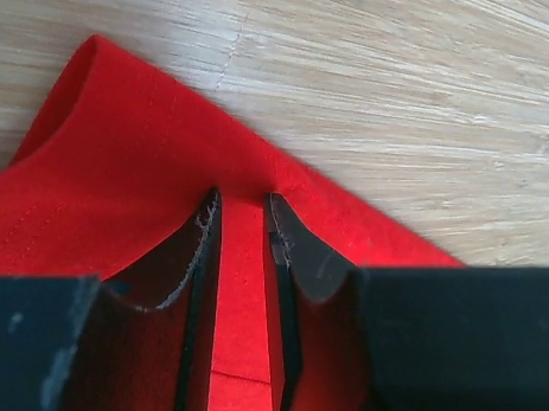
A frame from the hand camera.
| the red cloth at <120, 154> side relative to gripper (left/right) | left |
